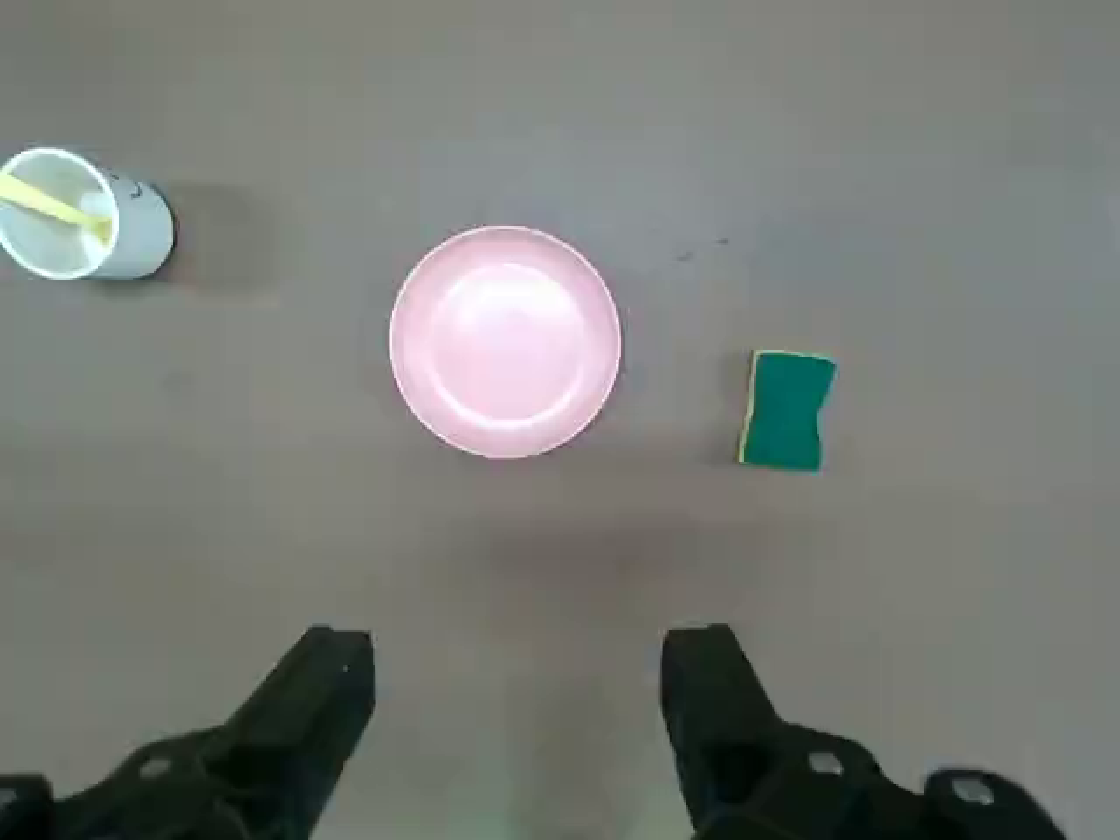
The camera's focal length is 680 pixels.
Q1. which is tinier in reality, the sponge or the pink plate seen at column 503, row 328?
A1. The sponge

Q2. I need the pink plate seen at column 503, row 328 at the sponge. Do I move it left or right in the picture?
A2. Right

